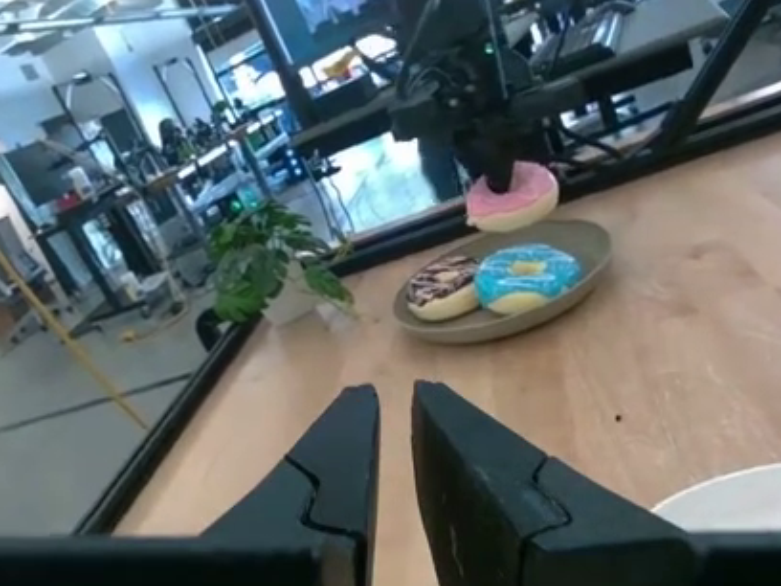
Is the target, the blue-iced donut, left or right of where the fingers are?

Right, no doubt.

Is the blue-iced donut beyond where the jaws end up after a 32 in advance along their pointing direction? Reply YES or NO.

NO

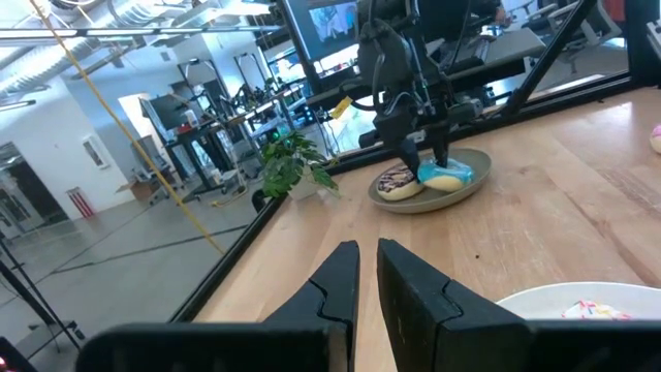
Is the target, the grey plate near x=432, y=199, left or right of where the fingers are?

Right, no doubt.

Is the grey plate beyond where the jaws end up after a 10 in advance along their pointing direction? Reply YES or NO.

YES

